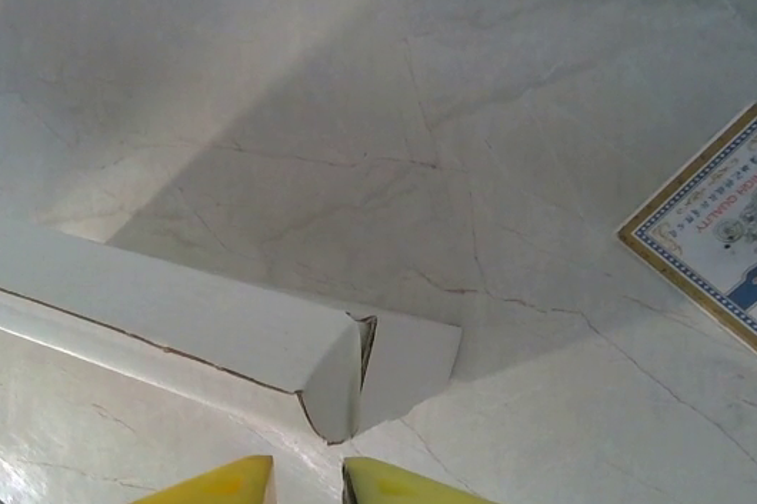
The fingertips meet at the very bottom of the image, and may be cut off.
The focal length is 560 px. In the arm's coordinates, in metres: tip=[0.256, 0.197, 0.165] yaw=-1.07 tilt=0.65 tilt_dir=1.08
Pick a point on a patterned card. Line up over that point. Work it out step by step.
Patterned card: at (706, 237)
Where the gripper would land: (441, 385)
Error right in the image: about 0.089 m
Error up in the image: about 0.052 m
Image right, in the arm's axes = (cos(yaw), sin(yaw)) = (cos(-1.07), sin(-1.07)) = (0.480, -0.877)
Image up, in the arm's axes = (-sin(yaw), cos(yaw)) = (0.877, 0.480)
Move = error right * image right + error up * image up = 0.089 * (0.480, -0.877) + 0.052 * (0.877, 0.480) = (0.088, -0.053) m
Target = tip + move = (0.256, 0.197) + (0.088, -0.053) = (0.344, 0.144) m
Length of the move = sqrt(0.088^2 + (-0.053)^2) = 0.103 m
Already lined up (within 0.02 m)? 0.103 >= 0.02, so no
